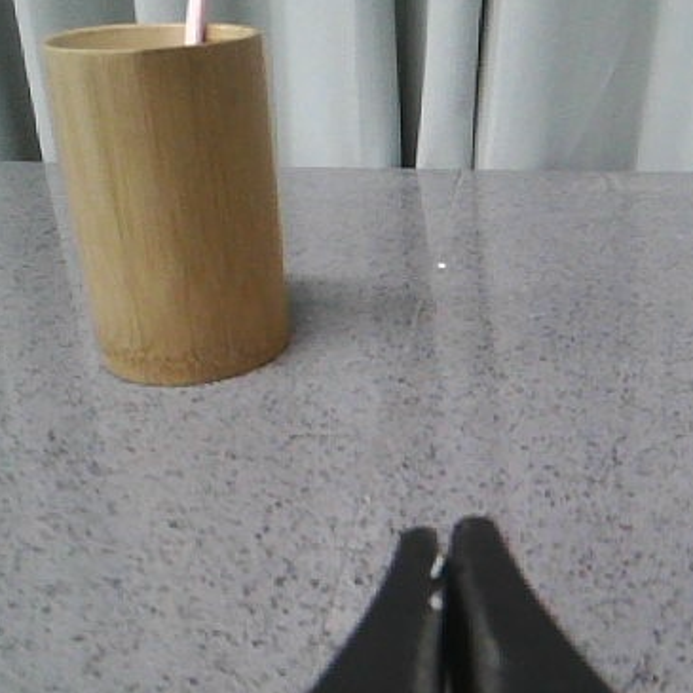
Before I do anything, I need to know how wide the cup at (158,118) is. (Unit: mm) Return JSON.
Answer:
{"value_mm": 75}
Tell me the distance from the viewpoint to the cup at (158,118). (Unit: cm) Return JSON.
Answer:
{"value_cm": 32.4}
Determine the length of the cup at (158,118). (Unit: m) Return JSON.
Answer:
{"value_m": 0.147}
